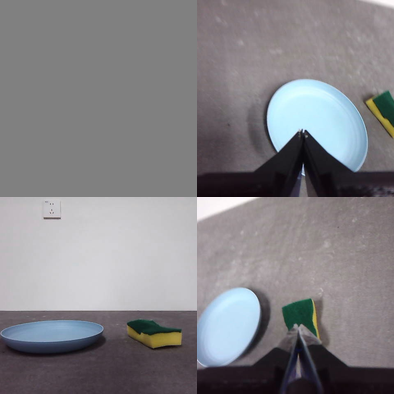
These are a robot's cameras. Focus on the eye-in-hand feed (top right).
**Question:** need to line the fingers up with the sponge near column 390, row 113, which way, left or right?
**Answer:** That's right.

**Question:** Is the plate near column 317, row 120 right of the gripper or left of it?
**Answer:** It's right for the plate near column 317, row 120.

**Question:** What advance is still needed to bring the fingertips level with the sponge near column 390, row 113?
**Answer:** Roughly 28.1 cm ahead of the tips.

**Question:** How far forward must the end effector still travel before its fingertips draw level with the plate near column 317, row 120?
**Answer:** About 22.1 cm.

